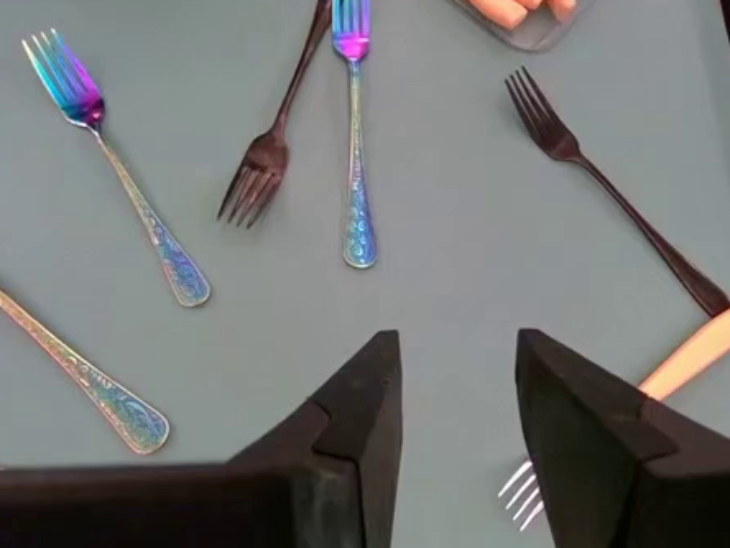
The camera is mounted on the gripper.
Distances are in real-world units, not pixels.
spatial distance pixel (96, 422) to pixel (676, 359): 13 in
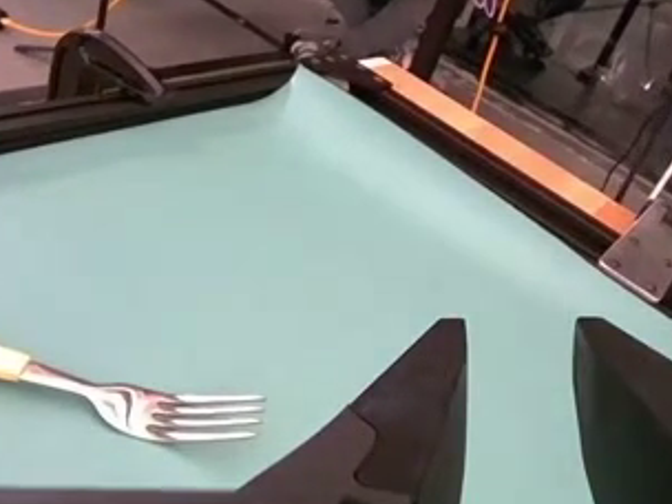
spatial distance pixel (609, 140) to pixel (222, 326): 129 in
